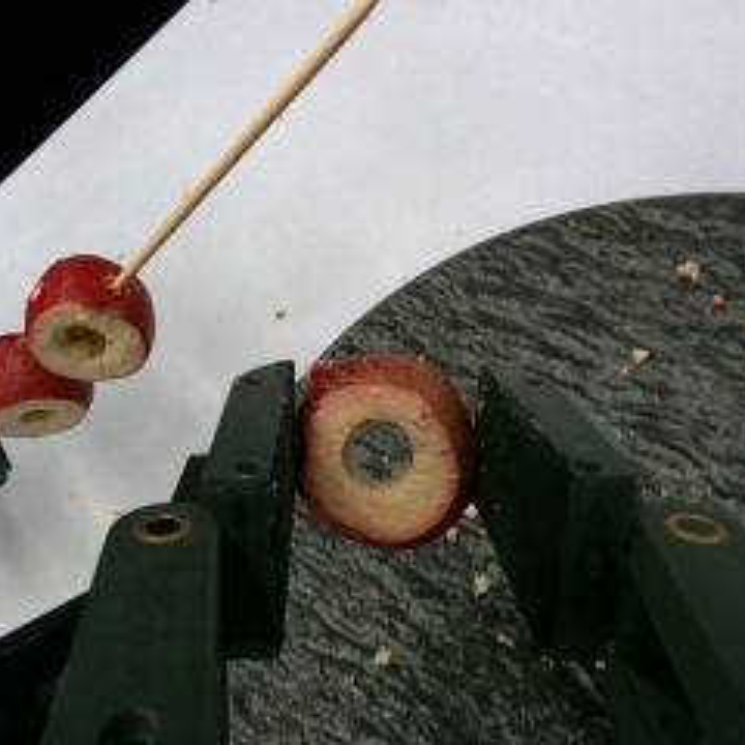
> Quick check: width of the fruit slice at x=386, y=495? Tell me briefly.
I'd say 2.5 cm.
